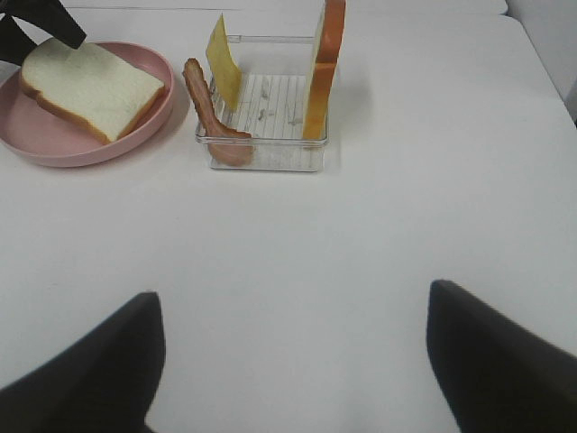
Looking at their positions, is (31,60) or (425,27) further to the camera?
(425,27)

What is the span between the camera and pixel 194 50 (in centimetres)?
62.6

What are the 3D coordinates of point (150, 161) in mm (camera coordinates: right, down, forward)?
(-151, -41, 492)

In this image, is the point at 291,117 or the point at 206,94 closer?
the point at 206,94

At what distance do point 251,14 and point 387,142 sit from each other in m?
0.325

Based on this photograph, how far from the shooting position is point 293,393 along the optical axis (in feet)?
1.095

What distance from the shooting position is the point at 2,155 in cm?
50.2

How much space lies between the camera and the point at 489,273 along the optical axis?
1.293ft

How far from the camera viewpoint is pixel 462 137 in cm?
50.5

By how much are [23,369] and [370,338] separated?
0.269 metres

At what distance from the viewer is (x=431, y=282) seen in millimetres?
389

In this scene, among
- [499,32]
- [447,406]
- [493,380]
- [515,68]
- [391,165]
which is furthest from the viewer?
[499,32]

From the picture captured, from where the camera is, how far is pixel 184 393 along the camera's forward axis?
1.102 feet

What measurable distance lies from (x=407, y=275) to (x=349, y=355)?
9.0cm

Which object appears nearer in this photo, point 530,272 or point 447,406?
point 447,406

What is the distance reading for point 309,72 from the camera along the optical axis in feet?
1.594

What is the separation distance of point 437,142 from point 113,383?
468 mm

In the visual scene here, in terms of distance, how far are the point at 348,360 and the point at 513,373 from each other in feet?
0.930

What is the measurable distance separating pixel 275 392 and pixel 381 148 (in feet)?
0.921

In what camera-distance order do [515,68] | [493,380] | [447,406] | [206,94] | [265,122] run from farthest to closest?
[515,68], [265,122], [206,94], [447,406], [493,380]

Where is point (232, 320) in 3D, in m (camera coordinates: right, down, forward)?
(-0.046, 0.099, 0.372)

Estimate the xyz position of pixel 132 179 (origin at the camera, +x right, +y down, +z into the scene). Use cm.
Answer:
(-16.5, -2.2, 47.6)

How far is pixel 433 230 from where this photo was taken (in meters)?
0.425
